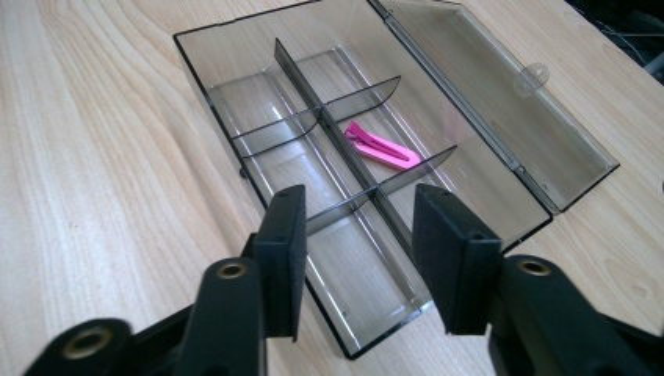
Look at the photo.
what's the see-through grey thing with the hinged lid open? a plastic box with dividers
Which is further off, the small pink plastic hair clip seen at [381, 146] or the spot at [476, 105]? the spot at [476, 105]
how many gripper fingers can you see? there are two gripper fingers.
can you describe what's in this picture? a black gripper is over an open, smoky clear plastic box with dividers and a pink clip inside, sitting on a light wood surface.
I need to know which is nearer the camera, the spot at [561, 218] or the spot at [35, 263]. the spot at [35, 263]
